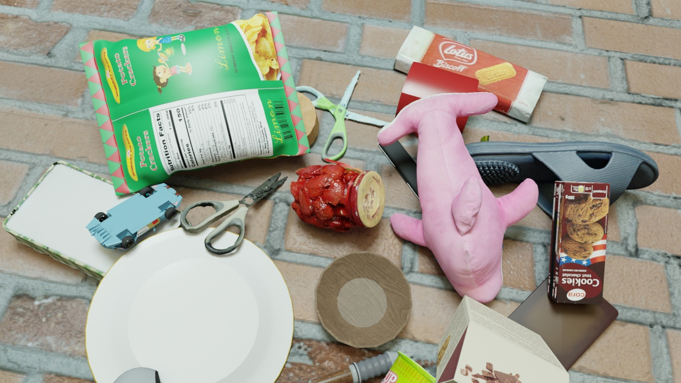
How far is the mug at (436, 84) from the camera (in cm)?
69.0
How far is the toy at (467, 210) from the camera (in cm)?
57.9
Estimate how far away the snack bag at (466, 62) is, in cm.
75.0
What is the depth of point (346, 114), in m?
0.717
